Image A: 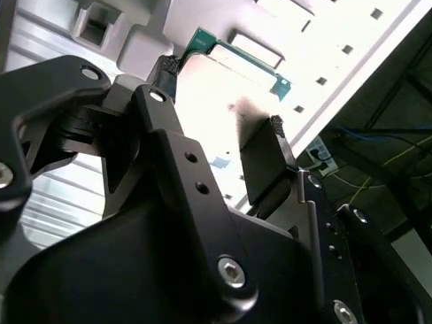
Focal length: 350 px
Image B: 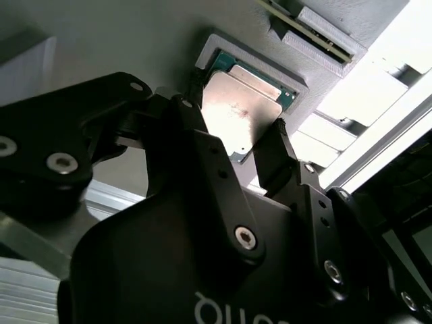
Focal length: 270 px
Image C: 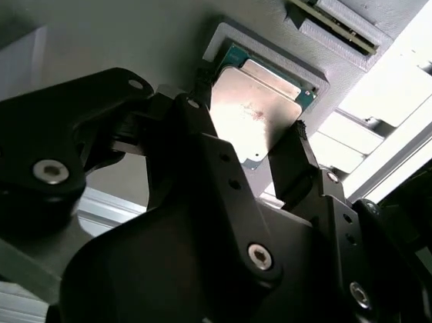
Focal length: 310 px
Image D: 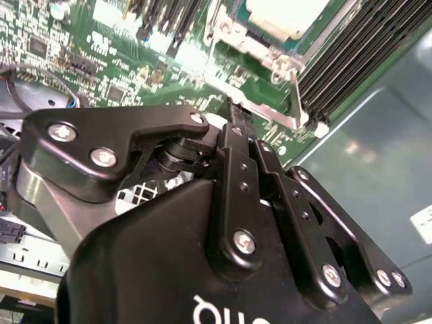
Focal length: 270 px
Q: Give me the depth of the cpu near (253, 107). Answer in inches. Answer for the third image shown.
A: ~5.7 inches
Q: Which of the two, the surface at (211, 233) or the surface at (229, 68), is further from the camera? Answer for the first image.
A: the surface at (229, 68)
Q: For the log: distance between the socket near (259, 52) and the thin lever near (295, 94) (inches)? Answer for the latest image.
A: ~1.7 inches
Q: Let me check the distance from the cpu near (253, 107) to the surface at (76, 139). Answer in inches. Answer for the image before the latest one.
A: ~3.4 inches
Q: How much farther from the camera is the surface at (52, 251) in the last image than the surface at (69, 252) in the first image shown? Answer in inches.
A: 6.3 inches
